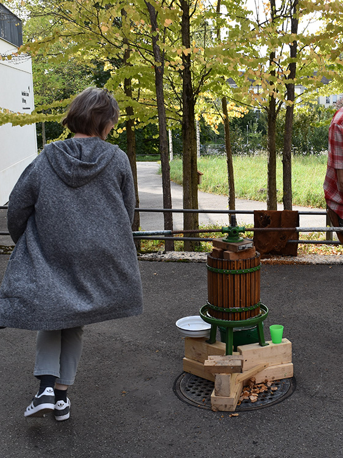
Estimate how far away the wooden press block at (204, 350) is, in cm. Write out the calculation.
Edge pixels: (184, 350), (225, 350)
True size: about 29.0 cm
Size in pixels = 225 - 184 = 41 px
Focal length: about 590 px
Depth = focal length * true size / size in pixels = 590 * 29.0 / 41 = 417.3 cm
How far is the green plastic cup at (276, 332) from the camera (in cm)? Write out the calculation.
Edge pixels: (276, 324), (276, 343)
True size: about 13.7 cm
Size in pixels = 343 - 324 = 19 px
Depth = focal length * true size / size in pixels = 590 * 13.7 / 19 = 425.4 cm
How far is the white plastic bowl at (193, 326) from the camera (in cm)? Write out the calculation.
Edge pixels: (176, 326), (210, 326)
True size: about 25.5 cm
Size in pixels = 210 - 176 = 34 px
Depth = focal length * true size / size in pixels = 590 * 25.5 / 34 = 442.5 cm
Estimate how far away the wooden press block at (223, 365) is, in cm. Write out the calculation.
Edge pixels: (203, 365), (243, 363)
True size: about 25.3 cm
Size in pixels = sqrt((243 - 203)^2 + (365 - 363)^2) = 40 px
Depth = focal length * true size / size in pixels = 590 * 25.3 / 40 = 373.2 cm
